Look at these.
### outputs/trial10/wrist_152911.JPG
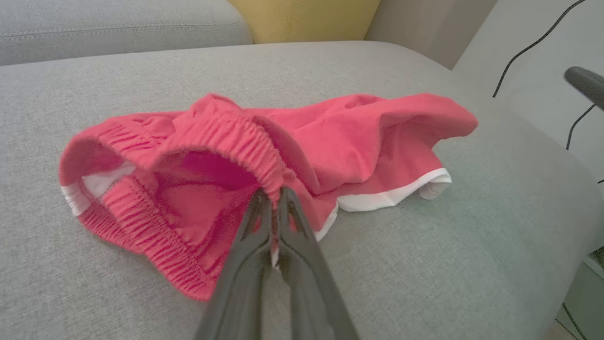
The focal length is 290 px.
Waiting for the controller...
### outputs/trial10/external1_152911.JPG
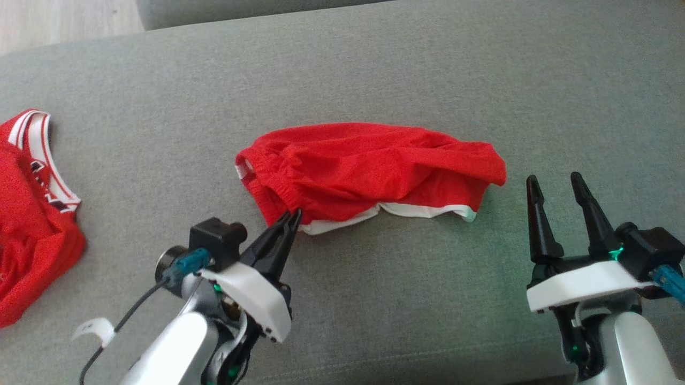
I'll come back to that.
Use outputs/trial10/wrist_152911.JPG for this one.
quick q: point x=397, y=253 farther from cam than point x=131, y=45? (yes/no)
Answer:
no
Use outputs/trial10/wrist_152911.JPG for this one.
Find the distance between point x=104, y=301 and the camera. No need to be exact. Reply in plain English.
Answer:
The depth is 0.14 m.
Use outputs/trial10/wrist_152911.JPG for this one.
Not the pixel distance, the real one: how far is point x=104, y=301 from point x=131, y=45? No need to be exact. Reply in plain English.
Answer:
About 0.47 m, straight-line.
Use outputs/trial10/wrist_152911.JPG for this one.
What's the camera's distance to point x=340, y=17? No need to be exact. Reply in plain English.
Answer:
Estimated at 0.69 m.
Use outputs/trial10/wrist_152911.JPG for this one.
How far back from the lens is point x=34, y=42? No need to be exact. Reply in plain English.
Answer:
It's 0.38 m away.
